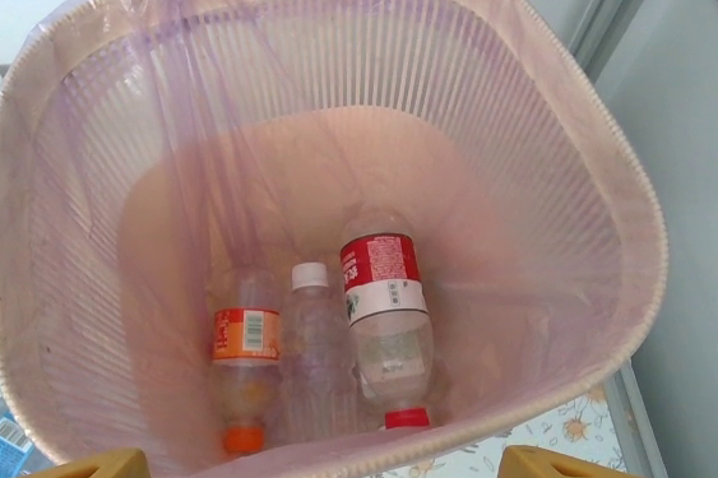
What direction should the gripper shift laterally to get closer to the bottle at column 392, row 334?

right

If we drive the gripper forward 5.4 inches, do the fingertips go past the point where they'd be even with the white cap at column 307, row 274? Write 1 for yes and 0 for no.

0

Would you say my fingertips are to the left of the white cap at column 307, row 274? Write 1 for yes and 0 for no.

0

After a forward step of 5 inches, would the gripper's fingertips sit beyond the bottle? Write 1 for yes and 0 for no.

0

